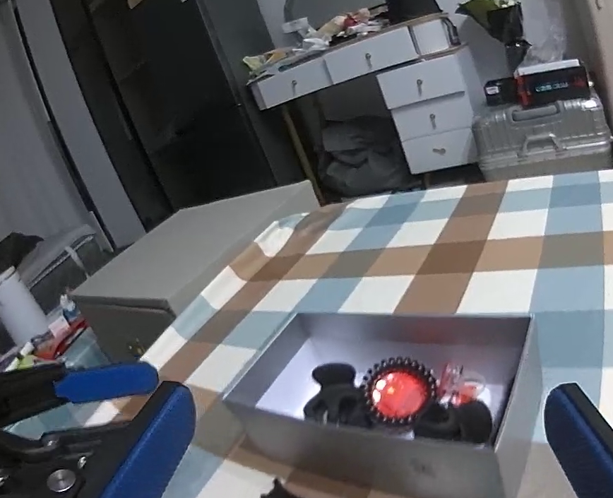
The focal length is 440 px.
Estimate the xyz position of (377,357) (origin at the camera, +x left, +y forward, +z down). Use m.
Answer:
(-0.051, 0.312, 0.080)

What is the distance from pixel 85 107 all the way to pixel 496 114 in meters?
2.636

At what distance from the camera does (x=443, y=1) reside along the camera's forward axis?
1.762 m

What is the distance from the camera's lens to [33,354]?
95.9 centimetres

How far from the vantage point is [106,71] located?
242.6 cm

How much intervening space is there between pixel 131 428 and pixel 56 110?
348.6 centimetres

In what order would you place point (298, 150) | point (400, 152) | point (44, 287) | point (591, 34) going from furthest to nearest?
point (298, 150) > point (400, 152) > point (44, 287) > point (591, 34)

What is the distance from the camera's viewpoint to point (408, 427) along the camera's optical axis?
0.852ft

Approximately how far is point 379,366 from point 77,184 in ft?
11.105

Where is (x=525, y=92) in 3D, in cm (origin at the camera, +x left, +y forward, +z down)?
(-69.7, 123.0, -52.4)

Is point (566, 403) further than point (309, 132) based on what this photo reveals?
No

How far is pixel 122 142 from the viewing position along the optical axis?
2666mm

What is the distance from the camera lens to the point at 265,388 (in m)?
0.303

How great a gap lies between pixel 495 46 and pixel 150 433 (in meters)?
2.074

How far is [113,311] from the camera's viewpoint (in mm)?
673

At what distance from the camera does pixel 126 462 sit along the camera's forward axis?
77 mm

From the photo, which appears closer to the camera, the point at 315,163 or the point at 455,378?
the point at 455,378

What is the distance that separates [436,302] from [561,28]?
5.752 feet

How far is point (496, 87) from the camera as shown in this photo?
138.8 centimetres

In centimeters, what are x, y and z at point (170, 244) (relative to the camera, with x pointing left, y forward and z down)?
(25.5, 78.7, -1.0)

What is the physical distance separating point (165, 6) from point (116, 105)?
855mm

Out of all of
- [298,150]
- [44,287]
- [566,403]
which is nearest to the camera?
[566,403]

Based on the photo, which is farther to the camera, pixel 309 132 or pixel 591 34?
pixel 309 132
